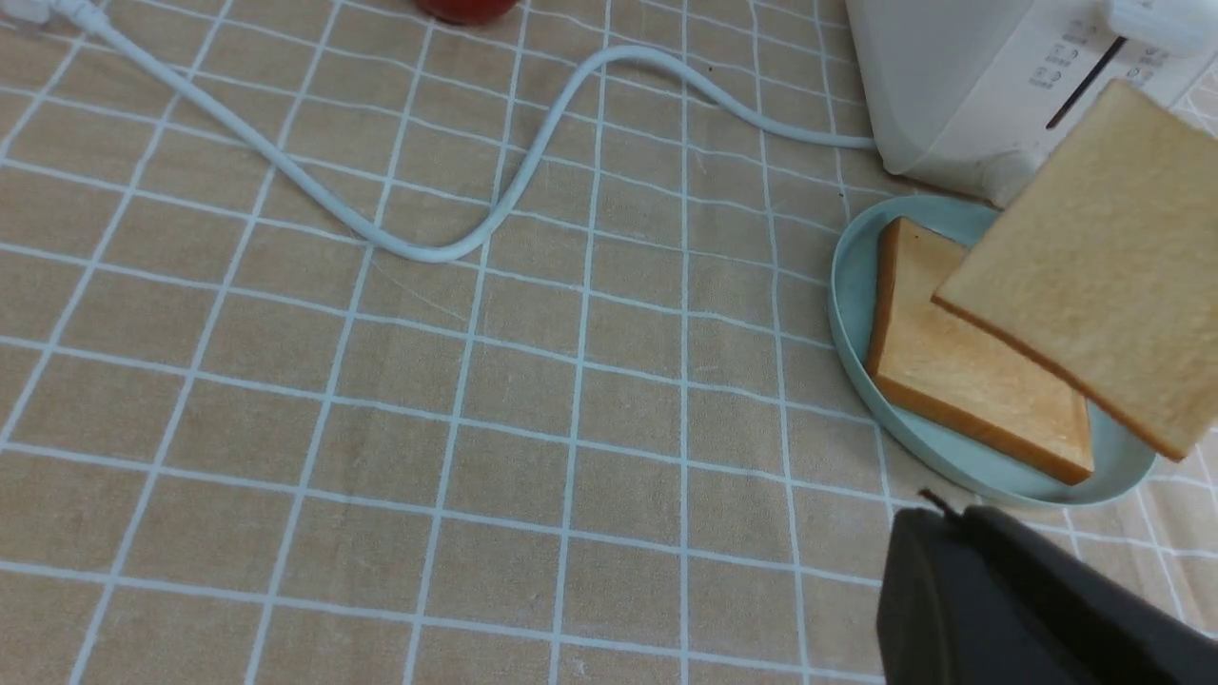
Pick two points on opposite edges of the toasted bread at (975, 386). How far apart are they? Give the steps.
True span: about 12.6 cm
Edges: (879, 266), (1043, 472)
Apparent span = sqrt((1043 - 879)^2 + (472 - 266)^2) = 263 px
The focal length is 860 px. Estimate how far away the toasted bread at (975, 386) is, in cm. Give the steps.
Distance from the camera = focal length * true span / apparent span = 860 * 12.6 / 263 = 41.2 cm
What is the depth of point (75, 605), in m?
0.26
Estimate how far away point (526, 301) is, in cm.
38.2
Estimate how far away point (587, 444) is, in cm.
35.3
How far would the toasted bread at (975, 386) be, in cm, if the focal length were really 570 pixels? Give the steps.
Distance from the camera = focal length * true span / apparent span = 570 * 12.6 / 263 = 27.3 cm
